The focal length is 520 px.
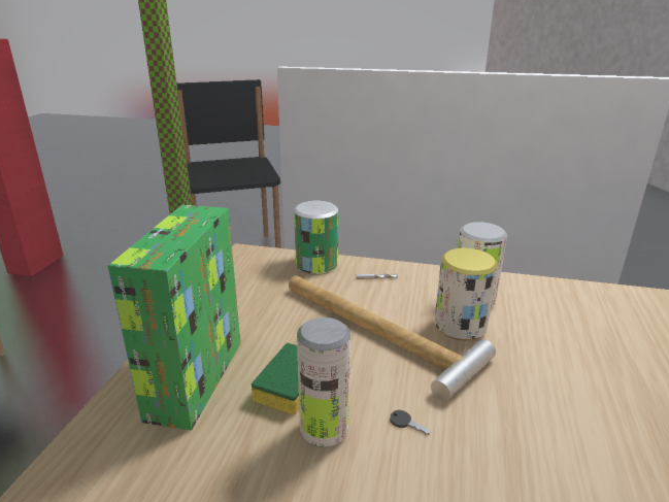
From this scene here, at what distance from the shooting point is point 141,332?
51.6 cm

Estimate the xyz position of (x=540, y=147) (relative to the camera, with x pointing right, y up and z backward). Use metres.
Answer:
(0.438, 0.219, -1.113)

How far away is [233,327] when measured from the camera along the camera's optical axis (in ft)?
2.21

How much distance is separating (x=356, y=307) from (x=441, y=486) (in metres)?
0.29

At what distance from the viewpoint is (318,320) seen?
20.64 inches

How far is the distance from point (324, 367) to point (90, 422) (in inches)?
11.34

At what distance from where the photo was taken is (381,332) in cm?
70.9

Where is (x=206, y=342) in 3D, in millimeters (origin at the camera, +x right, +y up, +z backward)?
(-146, -105, -587)

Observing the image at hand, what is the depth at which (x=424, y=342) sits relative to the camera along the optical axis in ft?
2.21

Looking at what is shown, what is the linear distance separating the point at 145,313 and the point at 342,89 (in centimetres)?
79.7

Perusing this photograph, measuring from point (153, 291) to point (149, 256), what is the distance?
3.7 cm

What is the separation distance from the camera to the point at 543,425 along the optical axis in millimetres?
580

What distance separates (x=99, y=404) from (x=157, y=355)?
0.463 feet

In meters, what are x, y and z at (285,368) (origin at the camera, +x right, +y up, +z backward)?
(-0.060, -0.141, -0.621)

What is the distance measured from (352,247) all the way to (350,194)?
14.4 cm

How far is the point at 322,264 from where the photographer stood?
34.36 inches

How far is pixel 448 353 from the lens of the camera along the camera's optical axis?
2.143 ft

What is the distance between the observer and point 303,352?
0.50 metres
